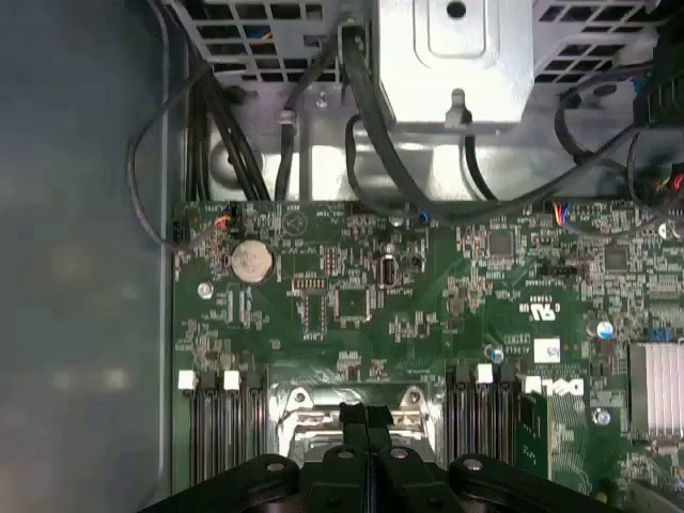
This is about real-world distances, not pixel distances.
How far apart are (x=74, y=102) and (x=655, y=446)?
288mm

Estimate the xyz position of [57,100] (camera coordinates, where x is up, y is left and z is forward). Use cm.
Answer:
(4.9, 8.8, 12.9)

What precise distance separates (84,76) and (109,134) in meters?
0.022

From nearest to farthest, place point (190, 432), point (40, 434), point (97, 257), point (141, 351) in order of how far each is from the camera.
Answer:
point (40, 434) → point (97, 257) → point (141, 351) → point (190, 432)

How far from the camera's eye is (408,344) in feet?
0.685

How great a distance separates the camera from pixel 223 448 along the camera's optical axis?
0.204m

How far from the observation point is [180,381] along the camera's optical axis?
0.192 m

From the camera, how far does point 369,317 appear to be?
0.209 meters

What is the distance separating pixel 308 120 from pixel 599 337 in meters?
0.183

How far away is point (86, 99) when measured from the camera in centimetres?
14.3

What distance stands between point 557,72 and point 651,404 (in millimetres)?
167

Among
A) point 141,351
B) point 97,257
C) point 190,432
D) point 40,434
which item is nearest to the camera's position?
point 40,434

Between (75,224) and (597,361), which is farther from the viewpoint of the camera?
(597,361)

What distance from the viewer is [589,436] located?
20.7 centimetres

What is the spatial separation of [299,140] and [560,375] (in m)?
0.178

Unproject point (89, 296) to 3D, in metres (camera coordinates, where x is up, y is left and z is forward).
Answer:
(-0.012, 0.087, 0.144)

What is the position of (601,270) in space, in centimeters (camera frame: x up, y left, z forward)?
(-0.5, -13.0, 21.1)

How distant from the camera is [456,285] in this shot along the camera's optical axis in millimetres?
210

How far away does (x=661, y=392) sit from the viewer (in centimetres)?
20.2

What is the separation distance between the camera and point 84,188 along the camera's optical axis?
0.469ft

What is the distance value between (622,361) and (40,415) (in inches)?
9.57

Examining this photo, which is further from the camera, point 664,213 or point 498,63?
point 664,213

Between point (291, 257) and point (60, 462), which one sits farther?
point (291, 257)
